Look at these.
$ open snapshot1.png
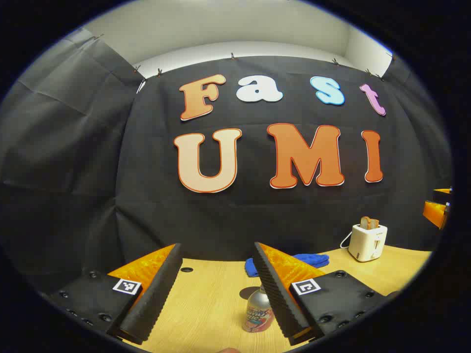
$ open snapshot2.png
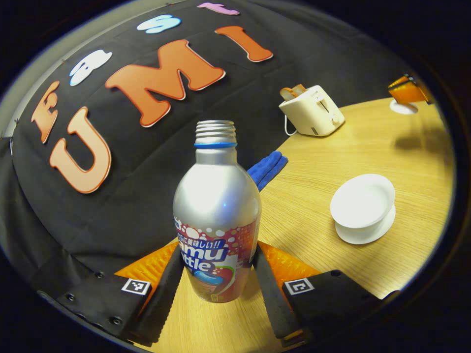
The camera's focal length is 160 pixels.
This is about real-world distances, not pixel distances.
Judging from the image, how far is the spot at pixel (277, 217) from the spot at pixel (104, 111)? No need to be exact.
62 centimetres
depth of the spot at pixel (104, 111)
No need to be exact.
35 centimetres
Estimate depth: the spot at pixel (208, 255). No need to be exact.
9 centimetres
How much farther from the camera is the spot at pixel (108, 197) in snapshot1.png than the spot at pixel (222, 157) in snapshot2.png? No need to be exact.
47 centimetres
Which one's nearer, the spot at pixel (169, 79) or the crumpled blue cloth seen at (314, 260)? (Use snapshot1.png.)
The crumpled blue cloth seen at (314, 260)
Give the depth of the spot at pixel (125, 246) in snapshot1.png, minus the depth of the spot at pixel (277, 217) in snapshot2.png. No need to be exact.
27 centimetres
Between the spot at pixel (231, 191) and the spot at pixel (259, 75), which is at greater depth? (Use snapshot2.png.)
The spot at pixel (259, 75)
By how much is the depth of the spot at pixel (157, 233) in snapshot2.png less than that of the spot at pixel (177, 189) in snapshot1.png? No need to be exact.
13 centimetres
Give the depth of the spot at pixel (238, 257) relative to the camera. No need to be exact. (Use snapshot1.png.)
62 centimetres
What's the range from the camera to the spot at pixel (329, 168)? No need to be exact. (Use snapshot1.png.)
60 centimetres
